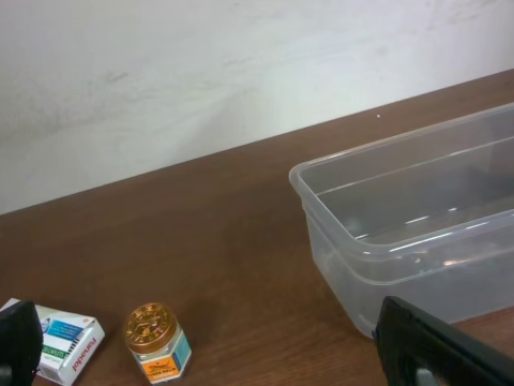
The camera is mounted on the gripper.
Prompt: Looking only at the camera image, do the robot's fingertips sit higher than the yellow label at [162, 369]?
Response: yes

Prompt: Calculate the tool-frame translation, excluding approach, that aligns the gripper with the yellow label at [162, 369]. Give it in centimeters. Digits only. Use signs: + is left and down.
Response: 3.7, 16.2

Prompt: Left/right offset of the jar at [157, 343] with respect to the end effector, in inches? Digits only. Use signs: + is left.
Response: 1.5

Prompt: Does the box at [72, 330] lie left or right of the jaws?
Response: left

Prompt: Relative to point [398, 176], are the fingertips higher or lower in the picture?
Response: lower

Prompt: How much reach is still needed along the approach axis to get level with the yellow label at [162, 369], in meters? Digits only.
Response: 0.106

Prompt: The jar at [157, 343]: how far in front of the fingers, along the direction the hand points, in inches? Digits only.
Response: 4.2

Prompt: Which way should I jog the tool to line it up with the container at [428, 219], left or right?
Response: right

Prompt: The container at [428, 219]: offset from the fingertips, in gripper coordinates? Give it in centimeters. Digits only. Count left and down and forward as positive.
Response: -22.3, 10.7, 23.7

